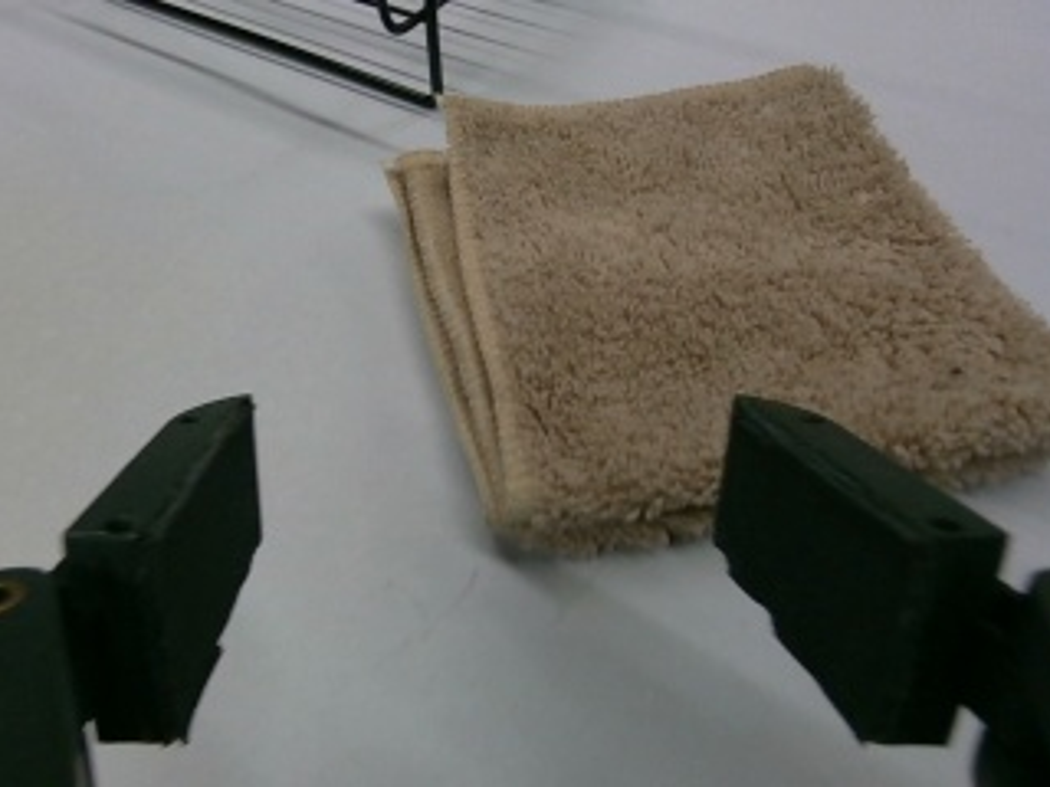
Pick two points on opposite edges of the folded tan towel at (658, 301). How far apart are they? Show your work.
Real span ≈ 13.1 cm
Edge pixels: (436, 344), (968, 243)
Apparent span = sqrt((968 - 436)^2 + (344 - 243)^2) = 542 px
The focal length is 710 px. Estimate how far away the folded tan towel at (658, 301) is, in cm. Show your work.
Depth = focal length * real span / apparent span = 710 * 13.1 / 542 = 17.2 cm
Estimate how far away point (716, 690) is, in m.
0.131
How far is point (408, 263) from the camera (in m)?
0.205
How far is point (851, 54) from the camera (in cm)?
25.1
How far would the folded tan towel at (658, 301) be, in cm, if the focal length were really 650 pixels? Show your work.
Depth = focal length * real span / apparent span = 650 * 13.1 / 542 = 15.7 cm
